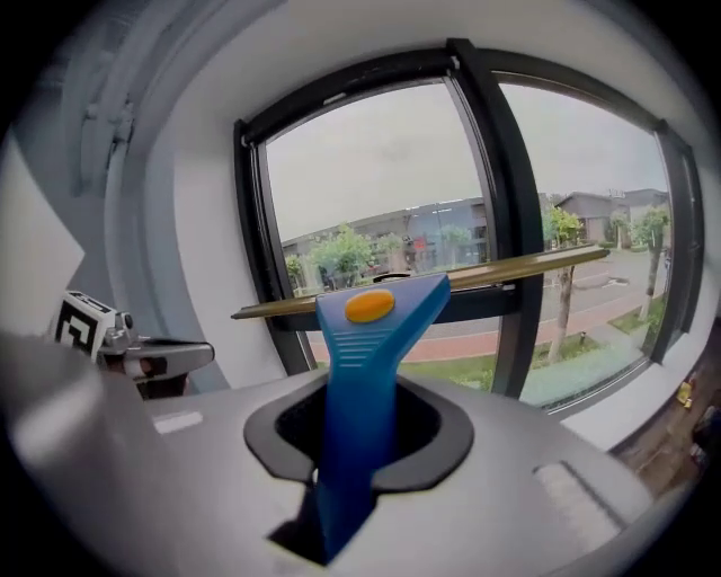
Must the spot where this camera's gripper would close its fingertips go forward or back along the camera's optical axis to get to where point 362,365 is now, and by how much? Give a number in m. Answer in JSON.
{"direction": "back", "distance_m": 0.032}

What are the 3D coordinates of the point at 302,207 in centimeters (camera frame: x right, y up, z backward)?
(-23.3, 29.5, -60.2)

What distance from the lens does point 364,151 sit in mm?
489

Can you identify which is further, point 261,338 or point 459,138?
point 261,338

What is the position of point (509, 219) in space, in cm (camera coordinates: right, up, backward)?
(42.7, 19.1, -38.8)

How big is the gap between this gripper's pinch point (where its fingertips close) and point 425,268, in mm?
507

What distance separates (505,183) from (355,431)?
2.053 ft

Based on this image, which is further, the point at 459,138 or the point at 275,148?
the point at 275,148

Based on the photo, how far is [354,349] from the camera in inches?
3.18

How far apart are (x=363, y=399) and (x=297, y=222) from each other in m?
0.678

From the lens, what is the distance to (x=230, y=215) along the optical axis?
521mm

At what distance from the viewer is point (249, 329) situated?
1.901ft

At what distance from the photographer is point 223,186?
1.571 ft

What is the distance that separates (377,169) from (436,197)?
0.695ft

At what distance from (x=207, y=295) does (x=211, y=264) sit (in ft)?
0.344

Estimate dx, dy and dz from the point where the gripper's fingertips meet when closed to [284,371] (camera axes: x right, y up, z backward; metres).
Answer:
(-0.370, -0.362, -0.616)

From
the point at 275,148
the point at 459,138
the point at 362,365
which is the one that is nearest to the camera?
the point at 362,365

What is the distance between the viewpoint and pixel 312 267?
26.12 inches

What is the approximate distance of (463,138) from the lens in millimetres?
392

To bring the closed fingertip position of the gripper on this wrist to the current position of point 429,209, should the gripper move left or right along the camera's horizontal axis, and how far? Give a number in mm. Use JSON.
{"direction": "right", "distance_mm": 218}

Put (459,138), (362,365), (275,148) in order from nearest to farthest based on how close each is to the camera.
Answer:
1. (362,365)
2. (459,138)
3. (275,148)

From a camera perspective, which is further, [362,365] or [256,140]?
[256,140]

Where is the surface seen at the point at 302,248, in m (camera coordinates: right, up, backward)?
(-0.243, 0.145, -0.651)

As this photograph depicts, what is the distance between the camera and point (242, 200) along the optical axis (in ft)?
1.781

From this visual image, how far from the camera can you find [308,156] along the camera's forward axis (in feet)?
1.752

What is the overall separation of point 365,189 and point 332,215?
0.147 meters

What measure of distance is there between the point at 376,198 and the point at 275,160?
1.531 ft
